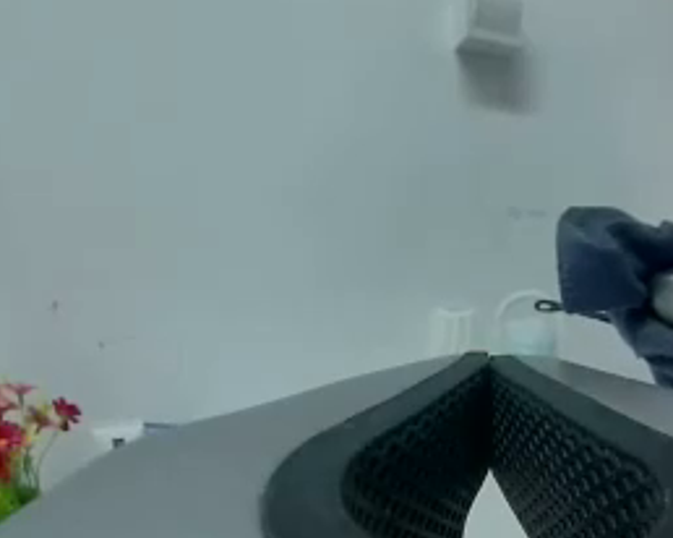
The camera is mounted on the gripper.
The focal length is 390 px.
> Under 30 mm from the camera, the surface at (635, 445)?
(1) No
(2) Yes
1
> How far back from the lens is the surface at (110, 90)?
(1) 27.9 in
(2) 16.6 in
2
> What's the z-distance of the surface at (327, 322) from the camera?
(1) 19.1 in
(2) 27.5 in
1
